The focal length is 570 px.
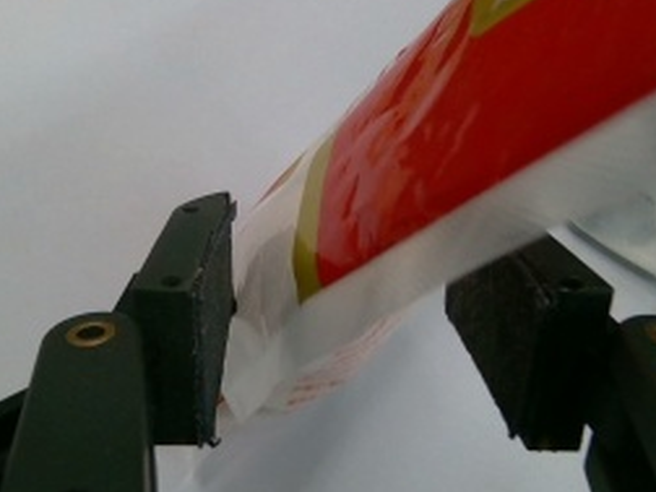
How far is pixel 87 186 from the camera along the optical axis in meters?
0.220

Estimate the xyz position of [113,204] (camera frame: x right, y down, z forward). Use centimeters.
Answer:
(-8.6, -1.7, 22.1)

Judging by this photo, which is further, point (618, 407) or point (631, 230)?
point (631, 230)

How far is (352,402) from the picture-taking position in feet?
0.709

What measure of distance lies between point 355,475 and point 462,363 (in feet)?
0.223

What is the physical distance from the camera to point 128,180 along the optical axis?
22.8 cm

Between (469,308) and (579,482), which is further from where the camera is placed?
(579,482)

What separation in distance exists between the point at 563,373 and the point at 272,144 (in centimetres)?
20.3

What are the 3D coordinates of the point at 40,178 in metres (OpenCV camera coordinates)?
(-0.114, -0.027, 0.215)

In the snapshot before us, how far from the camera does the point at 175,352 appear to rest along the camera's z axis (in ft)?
0.257

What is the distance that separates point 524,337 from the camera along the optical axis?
0.268ft

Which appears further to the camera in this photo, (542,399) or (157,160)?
(157,160)

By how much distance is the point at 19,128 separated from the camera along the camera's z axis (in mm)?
222

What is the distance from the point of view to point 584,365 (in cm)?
8.0

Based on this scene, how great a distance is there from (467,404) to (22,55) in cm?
24.3

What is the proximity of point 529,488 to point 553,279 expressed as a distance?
17.6cm

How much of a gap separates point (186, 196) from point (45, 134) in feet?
0.208

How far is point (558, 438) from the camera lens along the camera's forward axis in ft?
0.274

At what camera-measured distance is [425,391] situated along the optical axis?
229 millimetres

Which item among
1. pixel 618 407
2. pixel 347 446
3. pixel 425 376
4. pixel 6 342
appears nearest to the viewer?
pixel 618 407

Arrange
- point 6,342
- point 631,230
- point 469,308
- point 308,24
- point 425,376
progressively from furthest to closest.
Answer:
point 308,24
point 631,230
point 425,376
point 6,342
point 469,308

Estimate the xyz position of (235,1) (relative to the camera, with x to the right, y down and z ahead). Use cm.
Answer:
(-5.1, -13.4, 30.3)

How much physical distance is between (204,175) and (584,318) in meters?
0.191
